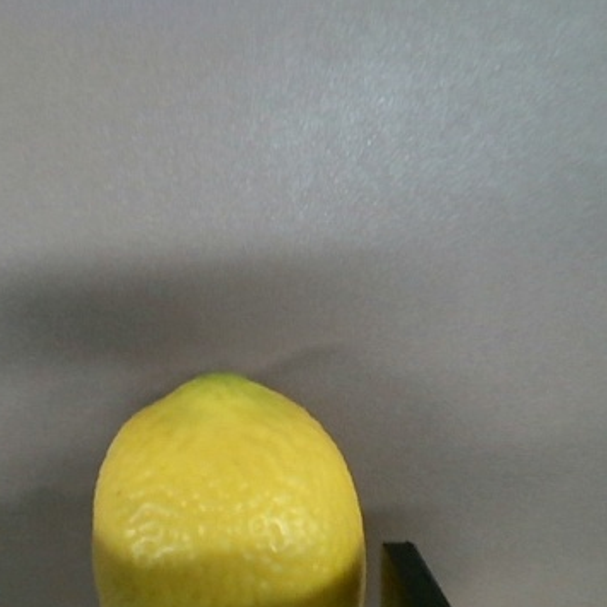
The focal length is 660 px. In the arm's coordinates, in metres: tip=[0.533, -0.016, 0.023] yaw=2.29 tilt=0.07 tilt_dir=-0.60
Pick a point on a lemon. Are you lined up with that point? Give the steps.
Lemon: at (228, 542)
Spot straight below the gripper: (188, 554)
Error right in the image ~ 0.012 m
Error up in the image ~ 0.017 m
Image right, in the arm's axes = (cos(yaw), sin(yaw)) = (cos(2.29), sin(2.29)) = (-0.659, 0.752)
Image up, in the arm's axes = (-sin(yaw), cos(yaw)) = (-0.752, -0.659)
Move = error right * image right + error up * image up = 0.012 * (-0.659, 0.752) + 0.017 * (-0.752, -0.659) = (-0.021, -0.002) m
Target = tip + move = (0.533, -0.016) + (-0.021, -0.002) = (0.512, -0.018) m
Length of the move = sqrt((-0.021)**2 + (-0.002)**2) = 0.021 m
Lined up (within 0.02 m)? 0.021 >= 0.02, so no
